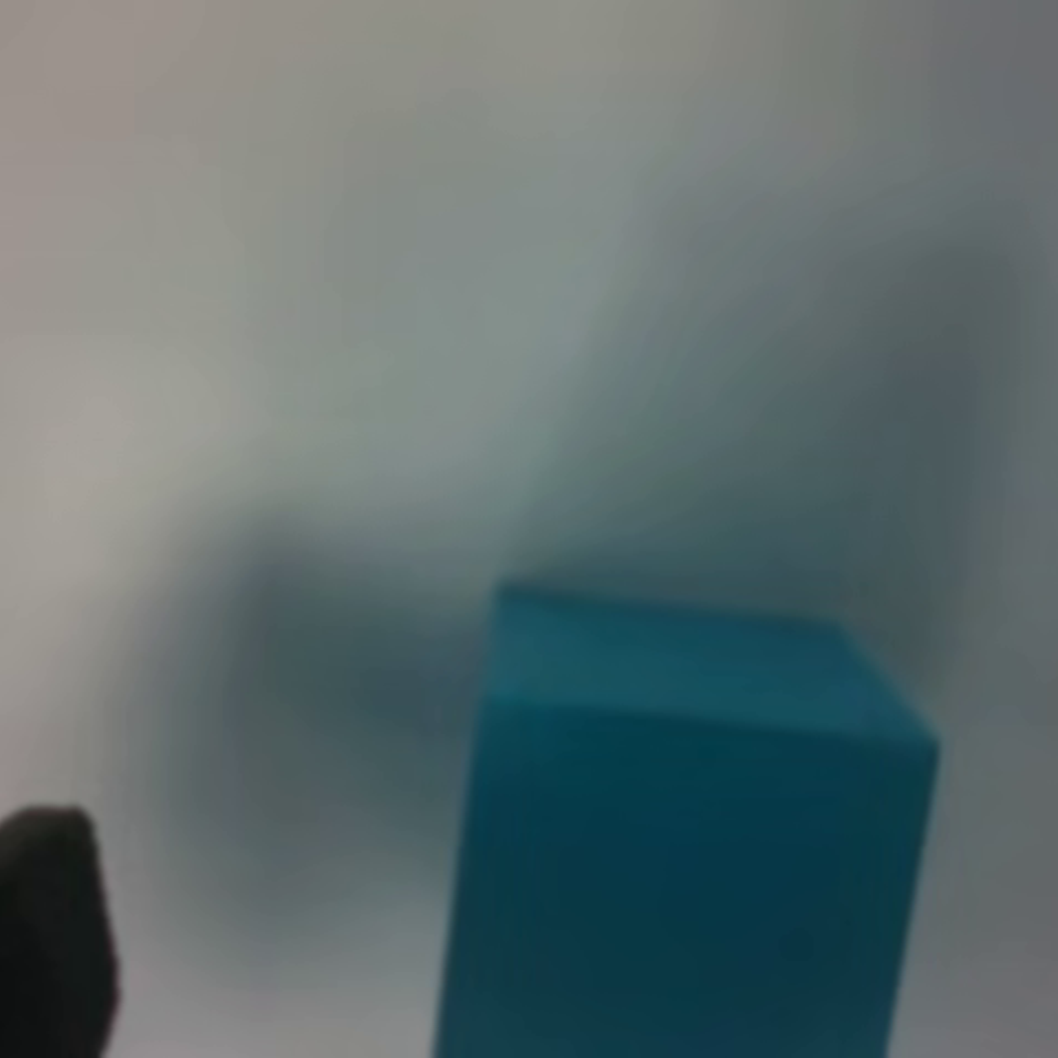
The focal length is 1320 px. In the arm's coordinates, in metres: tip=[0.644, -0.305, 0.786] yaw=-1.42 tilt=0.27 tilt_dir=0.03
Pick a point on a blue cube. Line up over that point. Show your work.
Blue cube: at (679, 836)
Going straight down, the gripper lands at: (604, 878)
Error right in the picture ≈ 0.005 m
Error up in the picture ≈ 0.008 m
Picture right, in the arm's axes = (cos(yaw), sin(yaw)) = (cos(-1.42), sin(-1.42)) = (0.150, -0.989)
Picture up, in the arm's axes = (-sin(yaw), cos(yaw)) = (0.989, 0.150)
Move = error right × picture right + error up × picture up = 0.005 × (0.150, -0.989) + 0.008 × (0.989, 0.150) = (0.009, -0.004) m
Target = tip + move = (0.644, -0.305) + (0.009, -0.004) = (0.653, -0.309) m
Length of the move = √(0.009² + (-0.004)²) = 0.010 m
Lined up before the move (within 0.02 m)? 0.010 < 0.02, so yes
